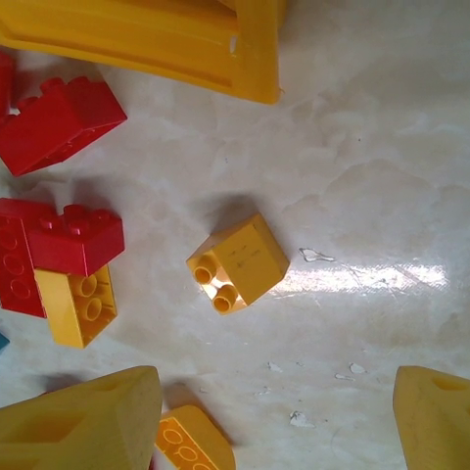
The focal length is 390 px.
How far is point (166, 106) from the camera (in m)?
0.175
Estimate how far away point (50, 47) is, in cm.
13.9
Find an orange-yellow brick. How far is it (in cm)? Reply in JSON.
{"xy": [189, 440], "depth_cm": 23.6}
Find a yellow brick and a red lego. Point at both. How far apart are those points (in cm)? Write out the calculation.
Yellow brick: at (241, 261), depth ≈ 17.3 cm
Red lego: at (58, 122), depth ≈ 15.5 cm
Offset in the image plane ≈ 9.3 cm
Depth offset = 17.3 - 15.5 = 1.8 cm
Distance = sqrt(offset in the image plane^2 + depth offset^2) = sqrt(9.3^2 + 1.8^2) = 9.5 cm
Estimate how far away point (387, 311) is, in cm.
19.3
